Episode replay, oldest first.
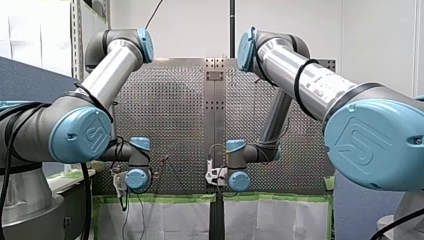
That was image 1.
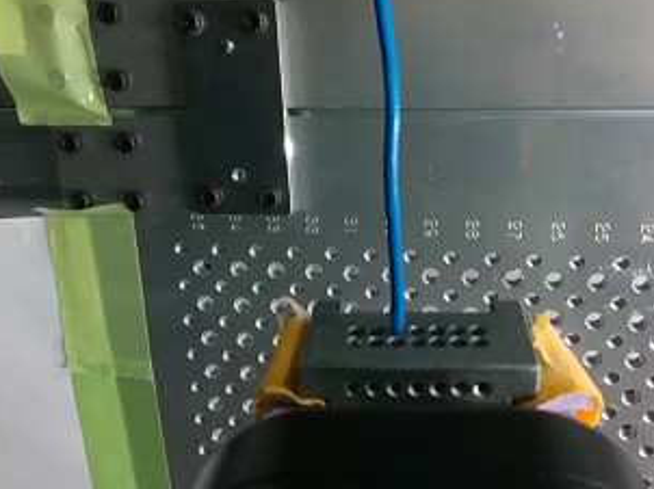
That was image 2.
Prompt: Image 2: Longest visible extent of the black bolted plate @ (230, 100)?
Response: 9.7 centimeters

